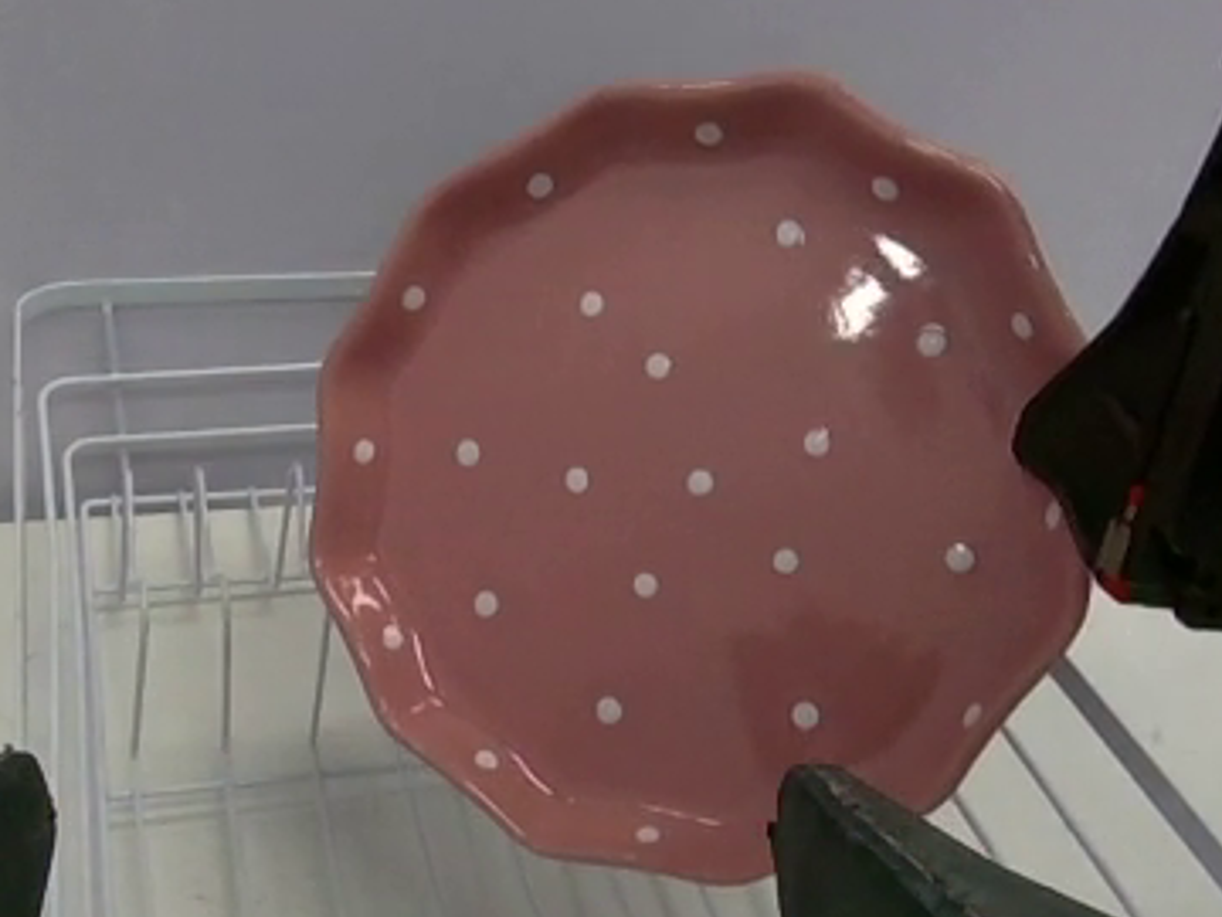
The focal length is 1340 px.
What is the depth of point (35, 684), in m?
0.497
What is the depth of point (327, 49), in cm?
47.7
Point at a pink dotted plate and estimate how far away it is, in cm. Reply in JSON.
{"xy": [677, 524], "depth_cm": 33.6}
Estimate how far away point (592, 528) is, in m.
0.343
